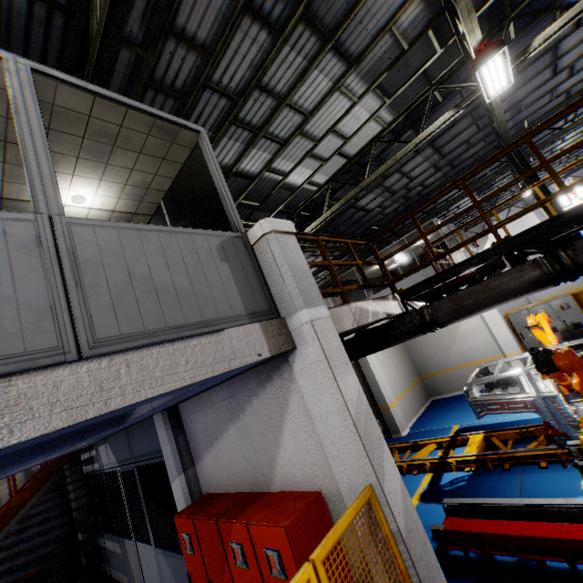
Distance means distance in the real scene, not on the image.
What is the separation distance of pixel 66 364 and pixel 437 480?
7907 mm

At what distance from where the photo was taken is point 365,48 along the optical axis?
247 inches

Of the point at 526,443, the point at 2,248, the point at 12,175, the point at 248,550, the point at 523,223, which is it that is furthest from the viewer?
the point at 523,223

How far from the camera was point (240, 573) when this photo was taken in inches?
138

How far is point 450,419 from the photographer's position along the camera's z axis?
9969mm

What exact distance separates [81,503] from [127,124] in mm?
12403

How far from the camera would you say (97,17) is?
3689 millimetres

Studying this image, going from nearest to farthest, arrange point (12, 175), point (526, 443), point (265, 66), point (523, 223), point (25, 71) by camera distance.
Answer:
point (25, 71), point (12, 175), point (265, 66), point (526, 443), point (523, 223)

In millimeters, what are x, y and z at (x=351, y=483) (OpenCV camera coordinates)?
(630, 2024, 3076)

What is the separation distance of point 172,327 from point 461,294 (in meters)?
4.59

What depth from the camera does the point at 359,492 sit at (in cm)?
302

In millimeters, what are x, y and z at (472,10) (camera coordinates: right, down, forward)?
(3148, -4892, 5074)

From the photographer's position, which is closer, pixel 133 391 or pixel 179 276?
pixel 133 391

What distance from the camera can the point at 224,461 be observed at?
15.4 feet

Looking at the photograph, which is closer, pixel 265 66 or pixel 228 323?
pixel 228 323

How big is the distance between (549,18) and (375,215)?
28.4 feet

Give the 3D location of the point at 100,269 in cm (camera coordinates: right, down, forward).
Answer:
(-155, -18, 238)

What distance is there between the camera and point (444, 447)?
7.79 m

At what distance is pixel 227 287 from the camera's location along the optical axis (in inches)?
125

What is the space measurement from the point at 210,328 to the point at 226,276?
68 cm

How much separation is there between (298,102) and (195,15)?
284cm

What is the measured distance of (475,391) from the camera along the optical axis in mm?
6367
